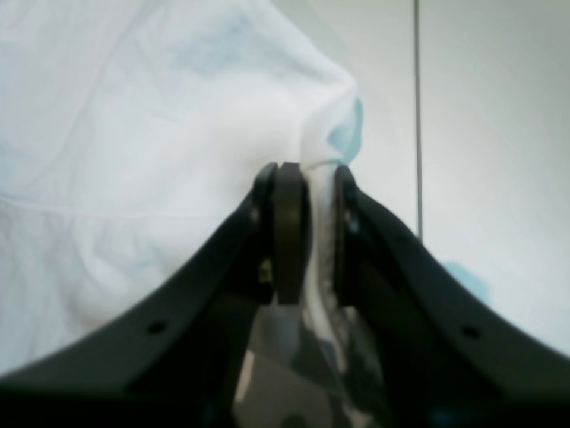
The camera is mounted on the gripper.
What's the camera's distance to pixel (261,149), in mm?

128 mm

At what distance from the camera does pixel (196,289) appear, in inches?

2.7 in

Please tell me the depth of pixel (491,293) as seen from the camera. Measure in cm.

10.1 cm

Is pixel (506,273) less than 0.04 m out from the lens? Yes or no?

no

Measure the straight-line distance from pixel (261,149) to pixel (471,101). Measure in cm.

7.8 cm

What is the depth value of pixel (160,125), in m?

0.146 m

